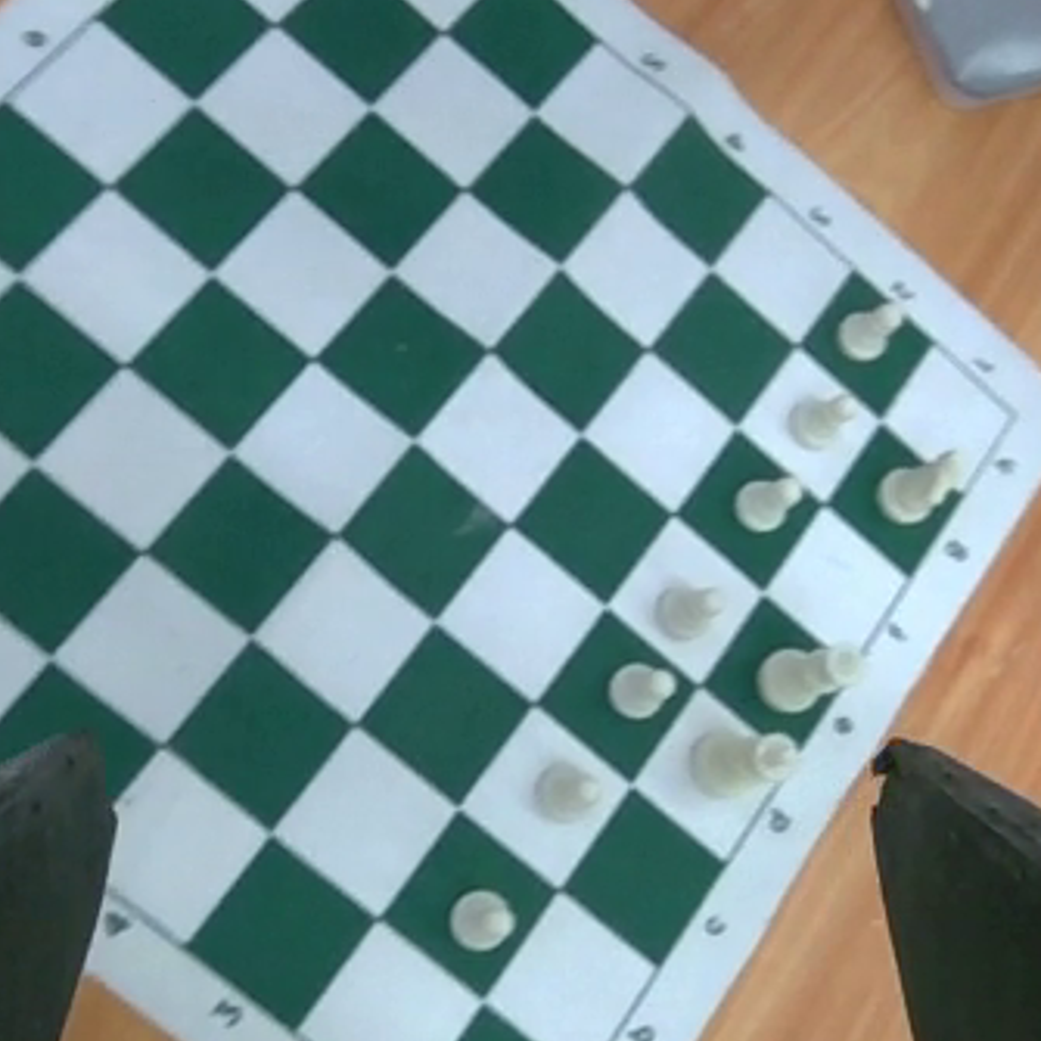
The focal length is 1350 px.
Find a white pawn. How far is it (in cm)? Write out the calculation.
Pixel: (738, 759)
Edge pixels: (694, 764), (793, 764)
Apparent size = 793 - 694 = 99 px
True size: about 2.9 cm
Distance from the camera = focal length * true size / apparent size = 1350 * 2.9 / 99 = 39.5 cm
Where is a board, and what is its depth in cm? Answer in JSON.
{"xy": [200, 424], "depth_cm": 37.3}
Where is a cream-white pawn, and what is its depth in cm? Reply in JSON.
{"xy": [803, 675], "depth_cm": 40.4}
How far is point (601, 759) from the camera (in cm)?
39.0
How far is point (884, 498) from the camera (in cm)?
42.9
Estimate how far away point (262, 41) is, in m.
0.40
